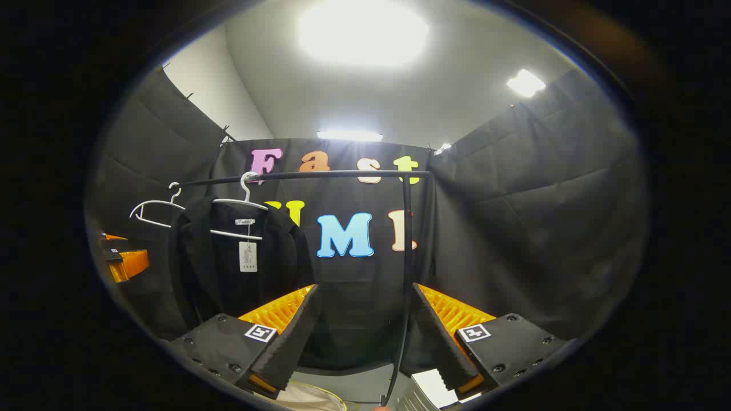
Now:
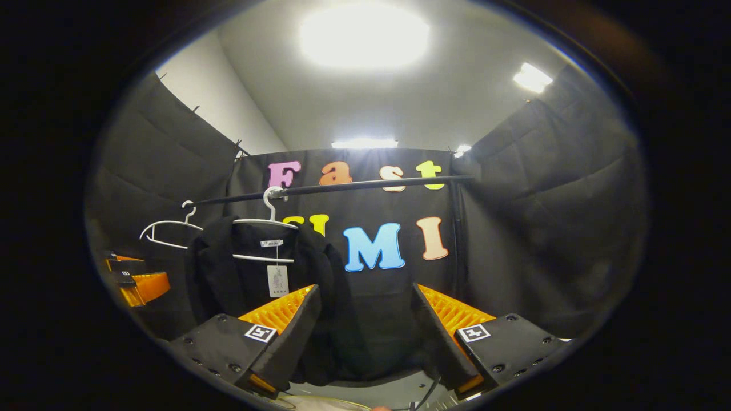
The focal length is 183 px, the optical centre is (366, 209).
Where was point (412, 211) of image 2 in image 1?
[385, 203]
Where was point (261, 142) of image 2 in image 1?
[249, 129]
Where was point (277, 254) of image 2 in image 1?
[248, 231]
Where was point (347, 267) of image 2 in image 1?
[319, 253]
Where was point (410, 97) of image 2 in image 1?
[399, 93]
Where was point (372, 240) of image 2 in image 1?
[344, 228]
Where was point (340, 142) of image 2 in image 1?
[325, 133]
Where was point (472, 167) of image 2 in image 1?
[448, 165]
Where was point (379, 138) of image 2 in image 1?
[364, 131]
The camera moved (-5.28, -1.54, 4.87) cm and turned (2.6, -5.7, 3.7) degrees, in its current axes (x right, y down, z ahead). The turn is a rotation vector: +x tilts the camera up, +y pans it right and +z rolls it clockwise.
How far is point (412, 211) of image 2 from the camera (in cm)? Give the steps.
Same point in image 1: (385, 203)
Lens distortion: small
Corrected for the turn = (385, 203) rotated by (-2.6, 5.7, -3.7) degrees = (403, 209)
Disparity in x = 403 - 412 = -9 px, too small to triangulate
Depth by eye ≈ 112.1 cm
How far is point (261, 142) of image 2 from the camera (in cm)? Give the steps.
Same point in image 1: (249, 129)
Lens distortion: too large to triangulate
Depth by eye ≈ 247.5 cm
